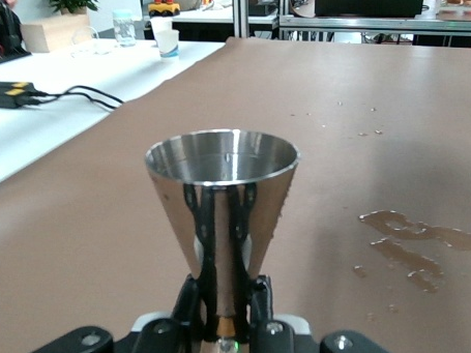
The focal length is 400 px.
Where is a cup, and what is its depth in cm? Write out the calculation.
Position in the image: (165, 37)
Opposite edges: (166, 29), (166, 59)
Size in pixels = 59 - 29 = 30 px
Actual size ~ 8.7 cm
Distance from the camera = focal length * actual size / size in pixels = 400 * 8.7 / 30 = 116.0 cm
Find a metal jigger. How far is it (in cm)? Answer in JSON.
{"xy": [218, 195], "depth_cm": 10.4}
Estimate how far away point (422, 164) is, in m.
0.560
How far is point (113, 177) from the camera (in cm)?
54.2
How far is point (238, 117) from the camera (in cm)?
73.3
